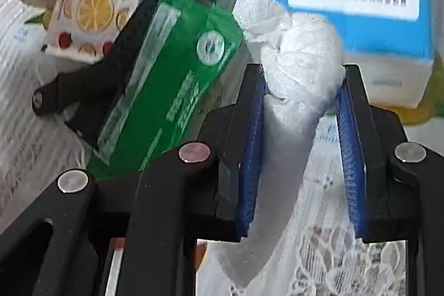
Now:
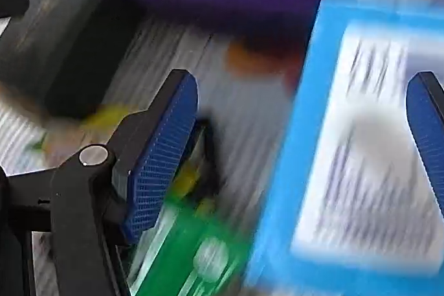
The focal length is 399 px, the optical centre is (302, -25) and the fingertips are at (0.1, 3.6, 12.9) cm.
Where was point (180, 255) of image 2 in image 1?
[181, 50]
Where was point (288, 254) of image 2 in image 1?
[286, 6]
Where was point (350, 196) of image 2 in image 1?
out of view
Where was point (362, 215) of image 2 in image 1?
out of view
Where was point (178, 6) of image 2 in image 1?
out of view
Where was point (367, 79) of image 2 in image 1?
out of view
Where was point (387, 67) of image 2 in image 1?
out of view
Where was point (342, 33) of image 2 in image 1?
out of view
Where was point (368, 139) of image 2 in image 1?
out of view
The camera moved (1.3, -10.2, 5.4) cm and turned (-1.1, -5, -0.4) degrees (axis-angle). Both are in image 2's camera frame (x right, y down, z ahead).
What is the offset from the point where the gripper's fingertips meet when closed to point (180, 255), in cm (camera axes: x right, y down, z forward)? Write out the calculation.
In image 1: (181, 50)
Lens distortion: too large to triangulate
Depth ≈ 15.2 cm
Right of the camera ≈ -5.9 cm
Down from the camera ≈ 13.6 cm
From the fingertips = (right, down, depth) − fingertips = (-5.9, 13.6, 15.2) − (0.1, 3.6, 12.9) = (-6.0, 10.0, 2.3) cm
Between the fingers? no
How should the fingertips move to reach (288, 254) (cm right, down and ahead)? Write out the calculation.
In image 1: (286, 6)
Lens distortion: too large to triangulate
Depth ≈ 13.7 cm
Right of the camera ≈ -0.6 cm
Down from the camera ≈ 11.7 cm
From the fingertips = (right, down, depth) − fingertips = (-0.6, 11.7, 13.7) − (0.1, 3.6, 12.9) = (-0.7, 8.1, 0.8) cm
Between the fingers? no
